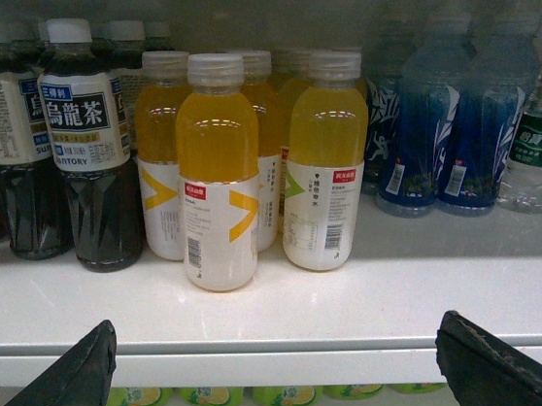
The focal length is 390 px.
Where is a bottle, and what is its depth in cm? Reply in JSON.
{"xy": [217, 118], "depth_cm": 26.7}
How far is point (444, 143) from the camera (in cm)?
42.5
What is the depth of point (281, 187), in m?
0.37
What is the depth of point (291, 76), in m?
0.37
